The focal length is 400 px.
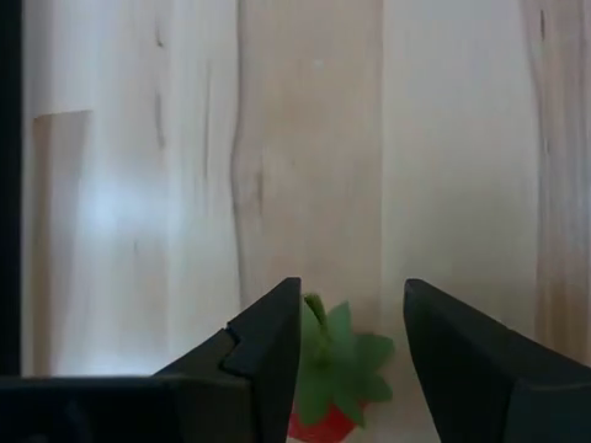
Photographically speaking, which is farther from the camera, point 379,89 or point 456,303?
point 379,89

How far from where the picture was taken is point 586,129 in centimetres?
9.8

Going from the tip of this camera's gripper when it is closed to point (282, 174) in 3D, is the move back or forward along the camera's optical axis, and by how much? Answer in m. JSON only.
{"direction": "forward", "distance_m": 0.029}

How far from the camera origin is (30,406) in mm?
37

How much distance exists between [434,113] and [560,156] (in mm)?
36

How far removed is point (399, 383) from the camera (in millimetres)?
119

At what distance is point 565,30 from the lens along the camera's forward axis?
0.333 feet

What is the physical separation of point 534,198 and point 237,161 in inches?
3.73

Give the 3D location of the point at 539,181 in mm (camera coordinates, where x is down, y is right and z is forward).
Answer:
(-11, 65, 102)

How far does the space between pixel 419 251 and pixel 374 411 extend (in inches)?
2.06

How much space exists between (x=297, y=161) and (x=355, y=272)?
0.04 metres

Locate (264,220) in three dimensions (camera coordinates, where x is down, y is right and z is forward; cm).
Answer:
(0.0, -1.1, 14.1)

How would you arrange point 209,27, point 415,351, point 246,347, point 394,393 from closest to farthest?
point 246,347 < point 415,351 < point 394,393 < point 209,27

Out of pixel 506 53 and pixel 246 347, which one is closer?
pixel 246 347

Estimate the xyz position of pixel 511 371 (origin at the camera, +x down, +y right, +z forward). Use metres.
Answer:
(0.022, 0.032, 0.057)

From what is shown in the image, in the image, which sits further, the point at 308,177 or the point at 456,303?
the point at 308,177

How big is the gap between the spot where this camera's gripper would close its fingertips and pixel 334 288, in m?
0.02

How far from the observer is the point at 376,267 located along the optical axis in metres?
0.12

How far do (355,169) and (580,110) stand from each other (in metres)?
0.06

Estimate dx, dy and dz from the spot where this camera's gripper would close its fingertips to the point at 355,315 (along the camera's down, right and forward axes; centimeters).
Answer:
(1.0, 0.3, 1.7)

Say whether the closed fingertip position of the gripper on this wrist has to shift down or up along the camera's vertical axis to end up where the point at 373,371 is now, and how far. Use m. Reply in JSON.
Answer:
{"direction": "down", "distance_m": 0.027}

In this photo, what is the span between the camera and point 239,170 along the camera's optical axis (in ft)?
0.47

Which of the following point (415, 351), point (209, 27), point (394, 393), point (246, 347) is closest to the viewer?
point (246, 347)

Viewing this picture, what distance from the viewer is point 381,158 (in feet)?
0.41

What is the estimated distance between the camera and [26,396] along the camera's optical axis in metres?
0.04

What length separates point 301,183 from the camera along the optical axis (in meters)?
0.14

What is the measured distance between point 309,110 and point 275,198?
32 millimetres
